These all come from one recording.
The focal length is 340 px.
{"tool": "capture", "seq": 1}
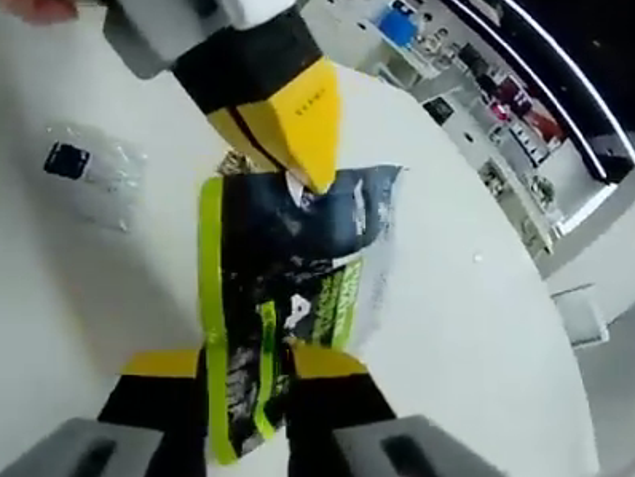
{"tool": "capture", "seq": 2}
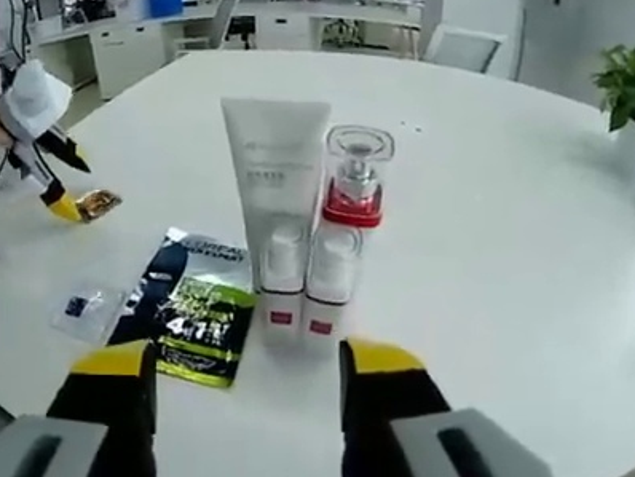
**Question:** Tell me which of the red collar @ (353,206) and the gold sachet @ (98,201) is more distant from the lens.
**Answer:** the gold sachet

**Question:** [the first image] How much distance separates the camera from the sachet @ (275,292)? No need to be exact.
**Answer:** I'd estimate 11 cm.

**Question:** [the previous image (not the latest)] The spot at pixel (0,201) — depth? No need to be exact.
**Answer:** About 10 cm from the camera.

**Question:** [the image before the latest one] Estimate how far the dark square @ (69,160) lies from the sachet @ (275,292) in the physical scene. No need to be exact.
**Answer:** They're about 13 cm apart.

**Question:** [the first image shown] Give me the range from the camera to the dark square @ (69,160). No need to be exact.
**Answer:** 14 cm or so.

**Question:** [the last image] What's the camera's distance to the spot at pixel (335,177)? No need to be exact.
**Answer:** Its depth is about 19 cm.

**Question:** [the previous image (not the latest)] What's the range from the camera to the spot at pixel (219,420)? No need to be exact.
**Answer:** It's roughly 10 cm from the lens.

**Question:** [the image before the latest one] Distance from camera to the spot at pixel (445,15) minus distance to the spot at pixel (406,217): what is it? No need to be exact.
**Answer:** I'd say 411 cm.

